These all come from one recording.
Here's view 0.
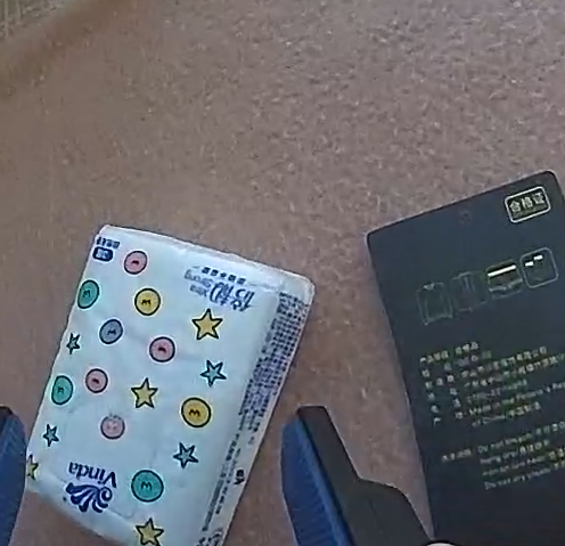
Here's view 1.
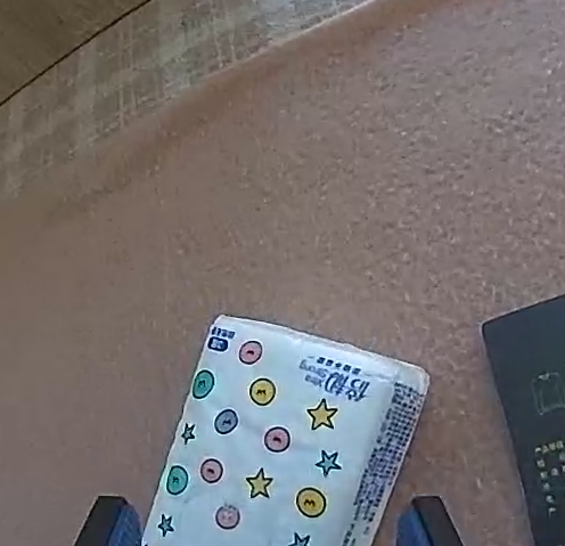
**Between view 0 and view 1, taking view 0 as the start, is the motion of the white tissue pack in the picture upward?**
no

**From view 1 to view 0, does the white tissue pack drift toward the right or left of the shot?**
left

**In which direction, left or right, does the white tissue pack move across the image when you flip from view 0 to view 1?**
right

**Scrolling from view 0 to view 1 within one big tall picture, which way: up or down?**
up

